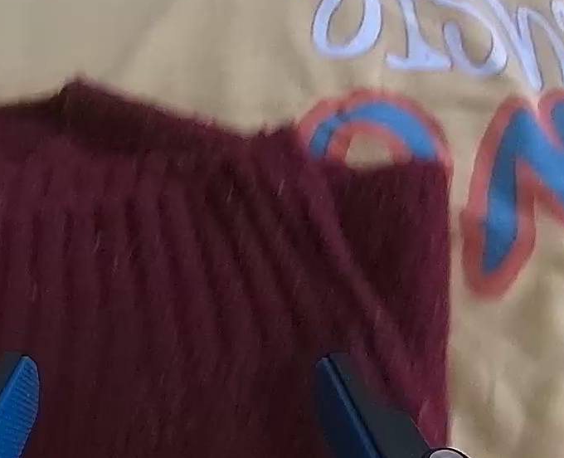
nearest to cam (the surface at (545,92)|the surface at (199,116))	the surface at (199,116)
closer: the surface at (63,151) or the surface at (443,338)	the surface at (443,338)
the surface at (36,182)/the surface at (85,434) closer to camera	the surface at (85,434)
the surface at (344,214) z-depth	19 cm
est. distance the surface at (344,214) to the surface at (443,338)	6 cm
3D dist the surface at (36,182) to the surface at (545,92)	29 cm
